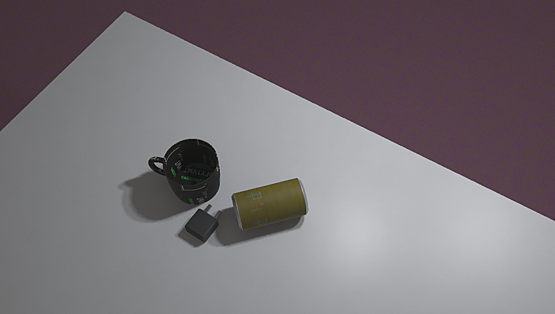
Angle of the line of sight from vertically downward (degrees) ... 31
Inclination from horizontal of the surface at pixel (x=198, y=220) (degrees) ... 0
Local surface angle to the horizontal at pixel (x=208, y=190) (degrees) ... 87
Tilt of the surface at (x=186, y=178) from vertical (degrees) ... 90
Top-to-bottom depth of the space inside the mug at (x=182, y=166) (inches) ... 3
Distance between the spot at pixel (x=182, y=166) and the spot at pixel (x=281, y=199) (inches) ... 8
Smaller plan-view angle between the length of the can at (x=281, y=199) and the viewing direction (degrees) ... 76
